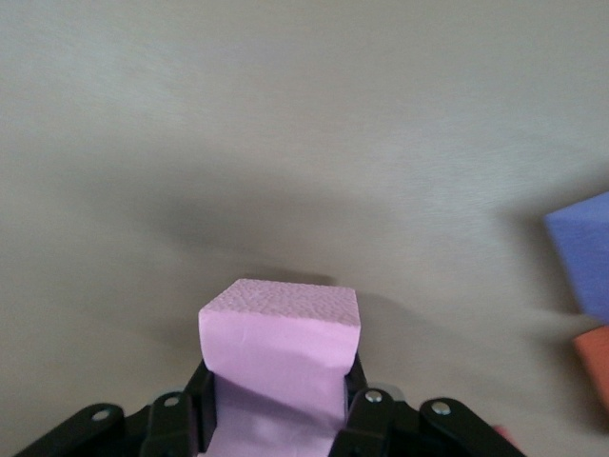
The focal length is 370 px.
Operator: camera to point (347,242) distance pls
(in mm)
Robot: 207 millimetres
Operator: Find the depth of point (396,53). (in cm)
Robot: 19.5 centimetres
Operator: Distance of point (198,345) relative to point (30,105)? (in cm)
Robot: 17.8 centimetres
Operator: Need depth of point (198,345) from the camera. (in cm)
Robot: 22.3 centimetres
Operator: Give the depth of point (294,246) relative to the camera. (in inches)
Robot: 8.3 inches
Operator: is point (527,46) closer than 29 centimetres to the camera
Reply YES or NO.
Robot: YES
